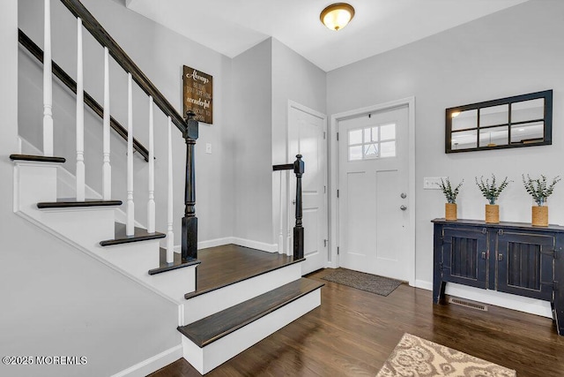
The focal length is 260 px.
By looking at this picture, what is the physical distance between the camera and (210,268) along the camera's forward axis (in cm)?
223

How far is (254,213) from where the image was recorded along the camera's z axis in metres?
3.10

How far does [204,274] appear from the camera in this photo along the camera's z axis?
6.84 ft

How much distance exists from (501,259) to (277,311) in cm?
198

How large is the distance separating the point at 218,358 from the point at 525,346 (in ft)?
6.98

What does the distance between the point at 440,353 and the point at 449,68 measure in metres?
2.71

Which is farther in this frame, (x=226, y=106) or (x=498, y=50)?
(x=226, y=106)

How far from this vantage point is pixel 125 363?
4.79ft

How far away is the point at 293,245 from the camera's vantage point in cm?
262

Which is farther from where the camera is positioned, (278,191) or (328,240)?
(328,240)

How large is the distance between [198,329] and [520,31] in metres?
3.71

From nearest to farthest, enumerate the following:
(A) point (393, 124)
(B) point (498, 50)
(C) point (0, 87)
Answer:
(C) point (0, 87), (B) point (498, 50), (A) point (393, 124)

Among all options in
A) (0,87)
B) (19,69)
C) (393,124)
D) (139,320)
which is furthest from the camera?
(393,124)

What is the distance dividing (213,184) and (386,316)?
7.51 feet

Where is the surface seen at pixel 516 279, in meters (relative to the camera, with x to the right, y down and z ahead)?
(1.97, 0.76, 2.17)

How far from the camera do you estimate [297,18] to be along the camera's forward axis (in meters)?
2.61

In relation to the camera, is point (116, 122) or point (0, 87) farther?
point (116, 122)

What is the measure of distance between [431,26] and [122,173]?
3474 millimetres

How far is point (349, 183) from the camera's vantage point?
11.6 ft

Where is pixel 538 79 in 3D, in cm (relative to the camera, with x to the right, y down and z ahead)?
(231, -98, 233)

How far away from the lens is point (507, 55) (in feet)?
8.11

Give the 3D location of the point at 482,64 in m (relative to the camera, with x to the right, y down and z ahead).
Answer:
(2.01, -1.25, 2.59)

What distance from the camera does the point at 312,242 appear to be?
3400 millimetres
